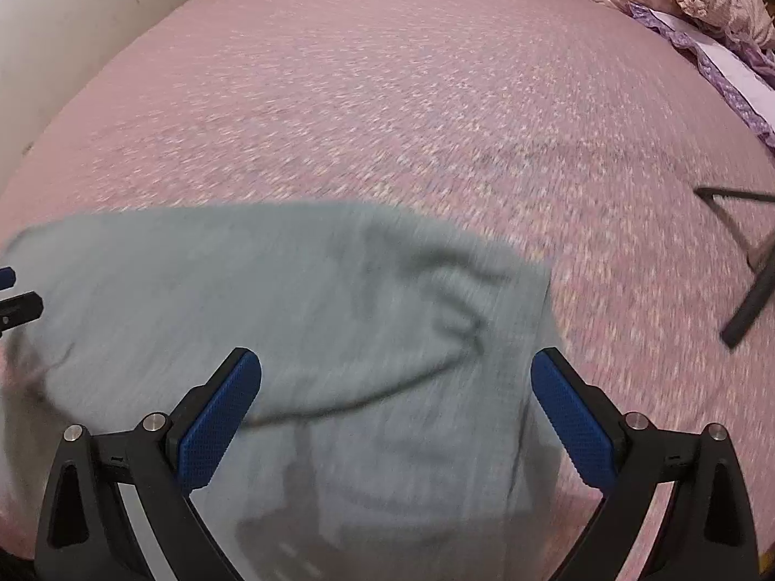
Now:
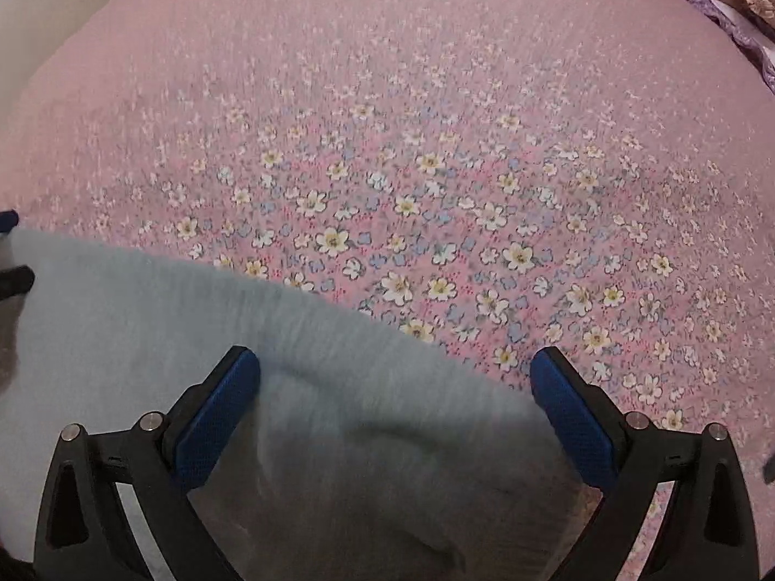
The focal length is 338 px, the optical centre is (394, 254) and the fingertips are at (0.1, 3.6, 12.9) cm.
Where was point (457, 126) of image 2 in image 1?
[443, 131]
